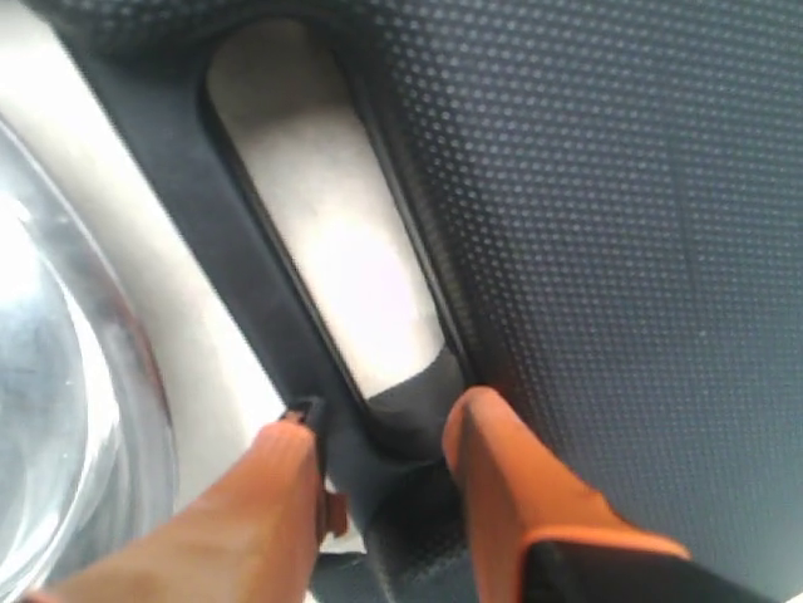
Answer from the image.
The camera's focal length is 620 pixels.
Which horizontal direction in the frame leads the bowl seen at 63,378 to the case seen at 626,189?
right
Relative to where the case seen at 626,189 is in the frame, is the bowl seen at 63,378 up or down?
down
